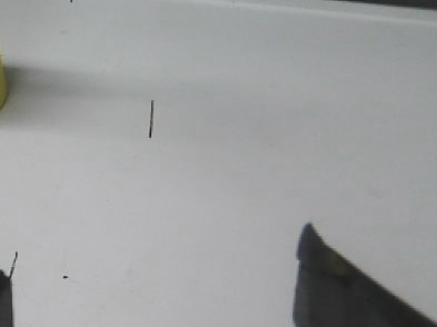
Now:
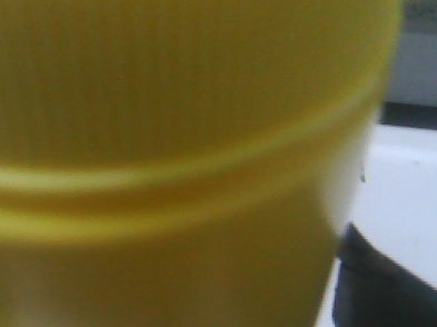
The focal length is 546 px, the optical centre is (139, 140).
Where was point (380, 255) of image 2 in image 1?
on the gripper
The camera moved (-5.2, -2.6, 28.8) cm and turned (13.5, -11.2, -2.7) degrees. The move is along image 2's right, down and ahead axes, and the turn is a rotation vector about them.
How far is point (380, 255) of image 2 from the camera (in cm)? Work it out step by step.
In image 1: it moves with the camera, so can't triangulate
Estimated depth ≈ 10.4 cm
